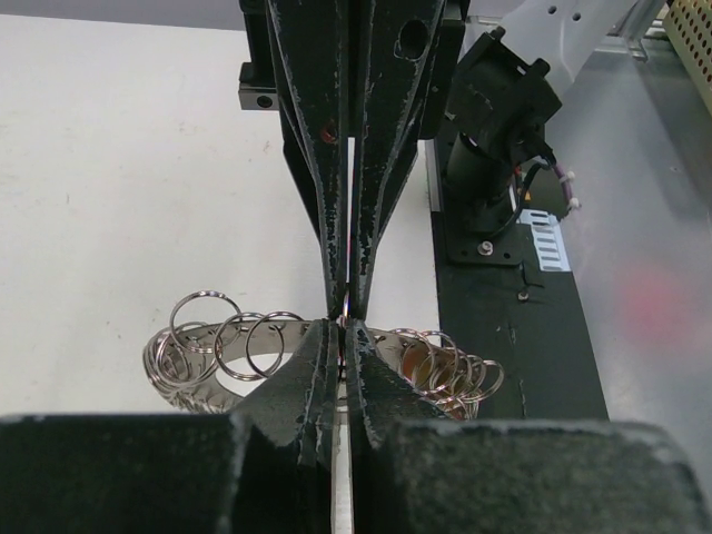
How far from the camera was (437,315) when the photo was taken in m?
0.416

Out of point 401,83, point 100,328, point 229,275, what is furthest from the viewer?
point 229,275

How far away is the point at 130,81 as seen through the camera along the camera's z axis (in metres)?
0.523

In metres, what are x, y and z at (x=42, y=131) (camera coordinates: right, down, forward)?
(-0.307, -0.132, 0.465)

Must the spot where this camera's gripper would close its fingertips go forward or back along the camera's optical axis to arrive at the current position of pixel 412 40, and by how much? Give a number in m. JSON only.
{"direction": "back", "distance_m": 0.021}

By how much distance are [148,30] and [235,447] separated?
0.665m

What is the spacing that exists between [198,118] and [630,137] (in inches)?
20.19

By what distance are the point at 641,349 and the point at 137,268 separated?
44.5cm

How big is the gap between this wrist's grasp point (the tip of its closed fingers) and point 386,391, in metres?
0.061

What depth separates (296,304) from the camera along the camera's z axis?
40.3 centimetres

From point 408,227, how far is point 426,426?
434mm

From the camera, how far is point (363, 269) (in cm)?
14.3

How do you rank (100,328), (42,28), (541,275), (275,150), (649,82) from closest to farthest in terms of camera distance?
(100,328) < (541,275) < (275,150) < (42,28) < (649,82)

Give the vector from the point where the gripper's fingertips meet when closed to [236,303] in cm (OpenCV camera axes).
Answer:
(-9.4, 0.9, 24.4)

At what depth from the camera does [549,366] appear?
40.7 cm

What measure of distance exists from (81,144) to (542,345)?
469 millimetres

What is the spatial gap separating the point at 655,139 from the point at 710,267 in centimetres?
19.0

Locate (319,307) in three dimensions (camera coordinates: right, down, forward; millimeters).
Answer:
(-30, 34, 404)

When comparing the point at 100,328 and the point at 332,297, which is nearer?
the point at 332,297

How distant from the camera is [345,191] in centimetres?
13.7

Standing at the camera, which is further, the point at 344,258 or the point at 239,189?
the point at 239,189

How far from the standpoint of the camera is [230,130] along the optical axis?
503 mm

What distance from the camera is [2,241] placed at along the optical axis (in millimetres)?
393

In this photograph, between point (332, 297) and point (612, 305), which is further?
point (612, 305)

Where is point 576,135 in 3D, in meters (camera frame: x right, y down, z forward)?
(0.267, -0.159, 0.588)

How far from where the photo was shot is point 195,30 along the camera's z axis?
1.930 ft

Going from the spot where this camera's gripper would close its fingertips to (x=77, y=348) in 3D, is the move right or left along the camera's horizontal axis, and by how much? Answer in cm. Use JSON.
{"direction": "left", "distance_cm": 20.4}
